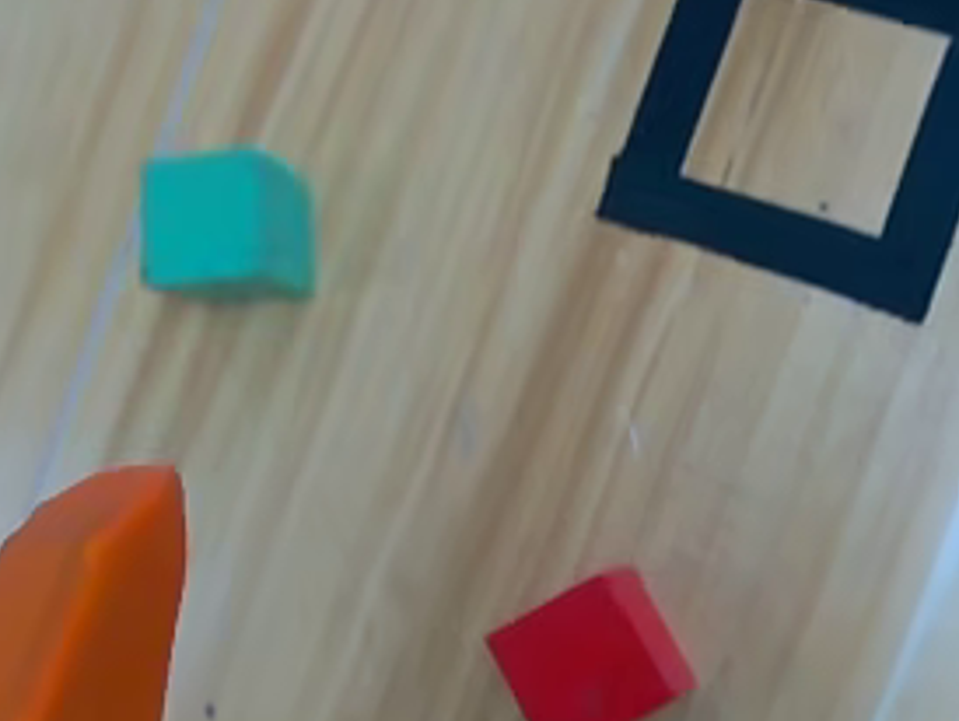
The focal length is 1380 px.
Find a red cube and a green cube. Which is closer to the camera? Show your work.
Red cube: pixel (593, 659), depth ≈ 37.5 cm
Green cube: pixel (225, 232), depth ≈ 41.6 cm
Compare the depths: 37.5 < 41.6
Closer: red cube
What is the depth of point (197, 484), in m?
0.46
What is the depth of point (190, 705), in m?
0.45
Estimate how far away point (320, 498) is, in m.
0.45
